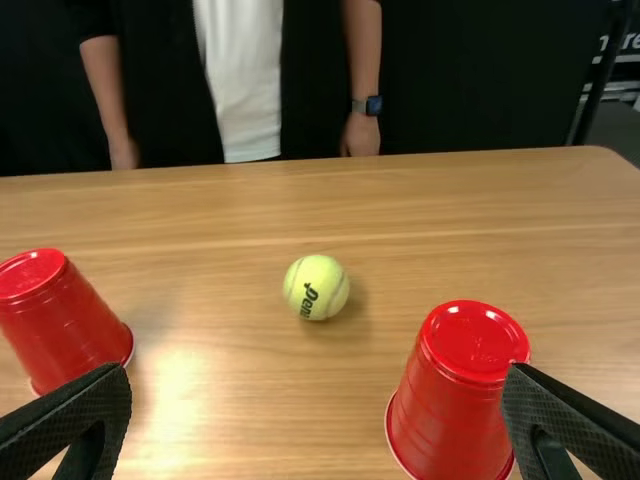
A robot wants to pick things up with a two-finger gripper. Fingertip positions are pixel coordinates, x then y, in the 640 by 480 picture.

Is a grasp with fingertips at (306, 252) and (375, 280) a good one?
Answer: No

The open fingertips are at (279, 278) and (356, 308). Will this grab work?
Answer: Yes

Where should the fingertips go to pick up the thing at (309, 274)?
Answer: [[273, 296], [359, 288]]

